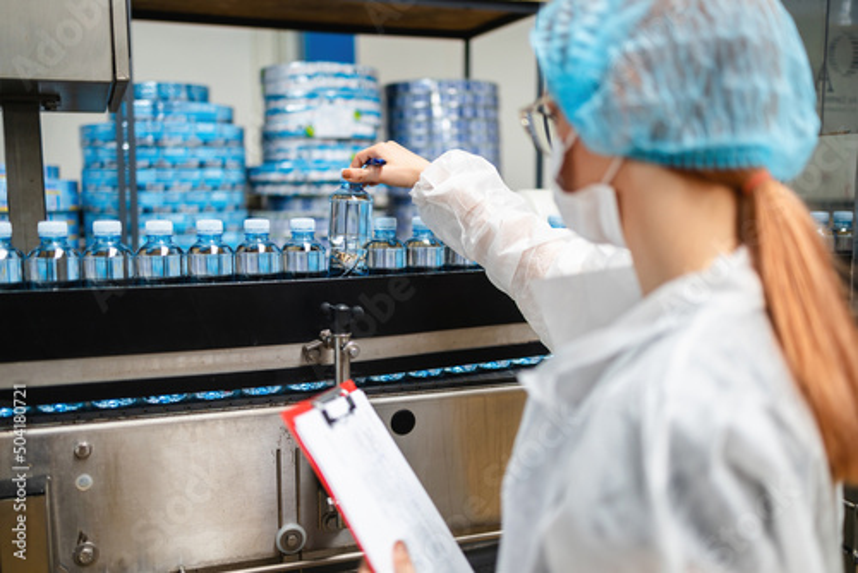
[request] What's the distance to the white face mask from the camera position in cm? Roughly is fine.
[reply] 119
